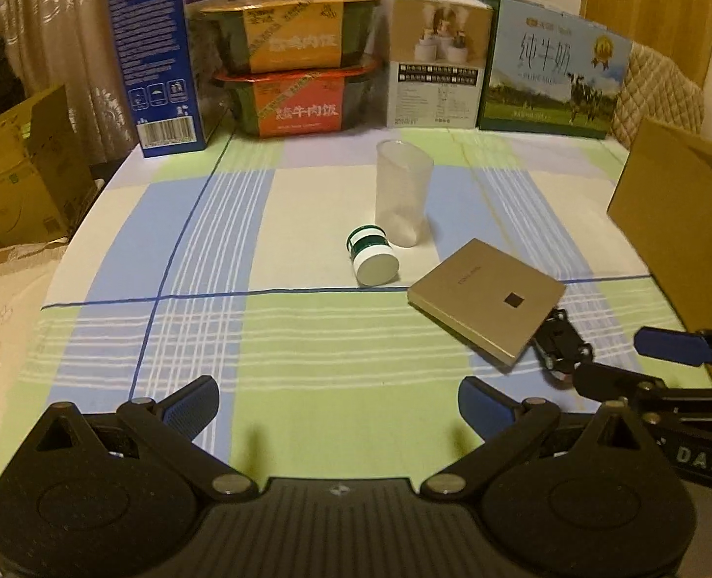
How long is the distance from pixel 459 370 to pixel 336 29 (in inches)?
13.77

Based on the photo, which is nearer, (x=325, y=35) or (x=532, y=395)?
(x=532, y=395)

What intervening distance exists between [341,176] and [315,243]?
0.107 metres

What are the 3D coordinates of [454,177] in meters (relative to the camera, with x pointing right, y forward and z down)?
(0.106, 0.370, -0.119)

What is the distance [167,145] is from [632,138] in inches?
33.64

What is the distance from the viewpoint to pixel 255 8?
275 millimetres

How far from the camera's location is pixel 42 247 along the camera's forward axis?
28.03 inches

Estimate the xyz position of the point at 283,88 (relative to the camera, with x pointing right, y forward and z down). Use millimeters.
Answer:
(-78, 359, -223)

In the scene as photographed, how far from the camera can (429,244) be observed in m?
0.297

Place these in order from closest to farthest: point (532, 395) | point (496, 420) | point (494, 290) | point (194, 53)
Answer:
1. point (496, 420)
2. point (532, 395)
3. point (494, 290)
4. point (194, 53)

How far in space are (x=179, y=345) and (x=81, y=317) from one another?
103 millimetres

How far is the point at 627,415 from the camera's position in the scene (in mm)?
74

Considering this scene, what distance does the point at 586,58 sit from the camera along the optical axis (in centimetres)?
37.8

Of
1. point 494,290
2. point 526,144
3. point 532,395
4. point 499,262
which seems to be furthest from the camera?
point 526,144

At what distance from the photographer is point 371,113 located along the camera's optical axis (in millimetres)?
463

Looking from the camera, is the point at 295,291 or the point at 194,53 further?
the point at 194,53

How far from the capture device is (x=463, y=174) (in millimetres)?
376

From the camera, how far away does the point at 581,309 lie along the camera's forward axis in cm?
25.6

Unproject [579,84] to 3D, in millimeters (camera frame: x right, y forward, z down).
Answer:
(341, 413, -307)

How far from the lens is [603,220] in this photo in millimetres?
338

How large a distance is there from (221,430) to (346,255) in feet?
0.529

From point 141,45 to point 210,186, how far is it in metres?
0.196
